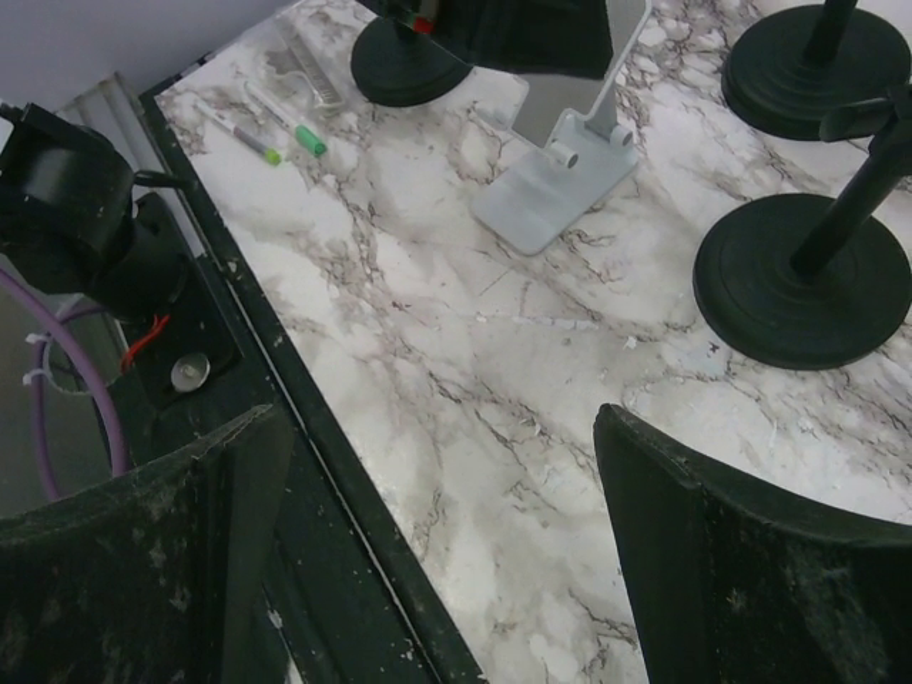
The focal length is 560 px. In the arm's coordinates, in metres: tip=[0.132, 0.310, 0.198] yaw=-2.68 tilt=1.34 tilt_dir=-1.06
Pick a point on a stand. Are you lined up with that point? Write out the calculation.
Stand: pixel (808, 60)
Spot straight below the gripper: (520, 525)
Error right in the image ~ 0.215 m
Error up in the image ~ 0.283 m
Image right, in the arm's axes = (cos(yaw), sin(yaw)) = (cos(-2.68), sin(-2.68)) = (-0.895, -0.445)
Image up, in the arm's axes = (-sin(yaw), cos(yaw)) = (0.445, -0.895)
Move = error right * image right + error up * image up = 0.215 * (-0.895, -0.445) + 0.283 * (0.445, -0.895) = (-0.066, -0.349) m
Goal = tip + move = (0.132, 0.310) + (-0.066, -0.349) = (0.066, -0.039) m
Distance to move = sqrt((-0.066)**2 + (-0.349)**2) = 0.355 m
Lined up (within 0.02 m)? 0.355 >= 0.02, so no
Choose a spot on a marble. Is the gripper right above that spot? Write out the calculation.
Marble: pixel (466, 359)
Spot straight below the gripper: (520, 525)
Error right in the image ~ -0.028 m
Error up in the image ~ 0.102 m
Image right, in the arm's axes = (cos(yaw), sin(yaw)) = (cos(-2.68), sin(-2.68)) = (-0.895, -0.445)
Image up, in the arm's axes = (-sin(yaw), cos(yaw)) = (0.445, -0.895)
Move = error right * image right + error up * image up = -0.028 * (-0.895, -0.445) + 0.102 * (0.445, -0.895) = (0.070, -0.079) m
Goal = tip + move = (0.132, 0.310) + (0.070, -0.079) = (0.202, 0.231) m
Distance to move = sqrt(0.070**2 + (-0.079)**2) = 0.106 m
Lined up (within 0.02 m)? 0.106 >= 0.02, so no
